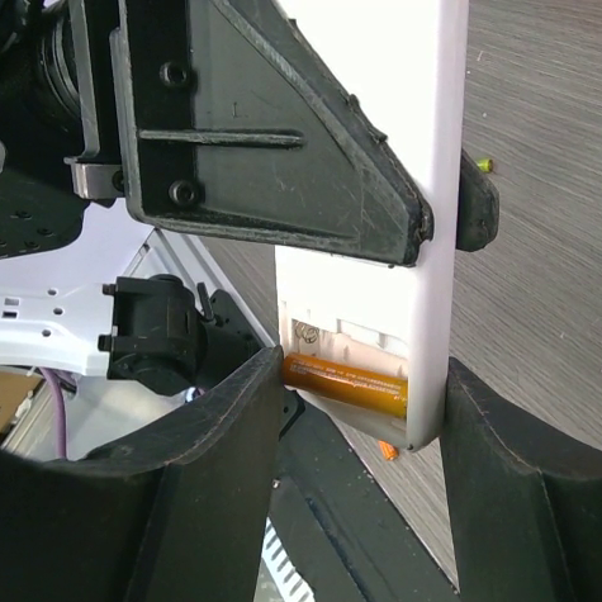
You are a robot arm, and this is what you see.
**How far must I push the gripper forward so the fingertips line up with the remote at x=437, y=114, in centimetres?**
0.8 cm

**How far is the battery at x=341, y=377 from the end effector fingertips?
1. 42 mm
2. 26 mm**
2.

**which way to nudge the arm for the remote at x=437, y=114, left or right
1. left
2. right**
2.

